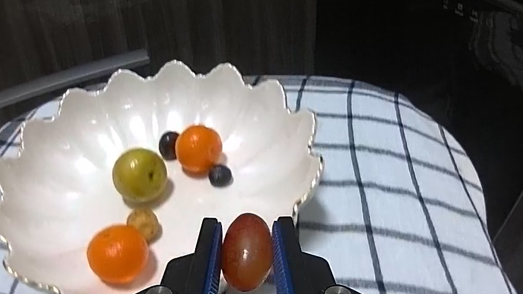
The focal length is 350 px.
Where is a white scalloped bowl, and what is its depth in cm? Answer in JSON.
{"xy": [58, 151], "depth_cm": 32.8}
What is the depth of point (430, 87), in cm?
55.3
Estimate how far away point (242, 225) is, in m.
0.120
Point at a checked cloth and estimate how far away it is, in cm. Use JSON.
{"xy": [401, 196], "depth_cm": 29.9}
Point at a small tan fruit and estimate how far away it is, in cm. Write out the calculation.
Position in the image: (143, 223)
Endpoints: (131, 211), (159, 235)
Size in pixels = sqrt((159 - 131)**2 + (235 - 211)**2) = 37 px
Actual size ~ 2.9 cm
Depth = focal length * actual size / size in pixels = 350 * 2.9 / 37 = 27.4 cm
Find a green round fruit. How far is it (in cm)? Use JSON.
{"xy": [139, 174], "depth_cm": 28.6}
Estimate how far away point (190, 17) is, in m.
0.738
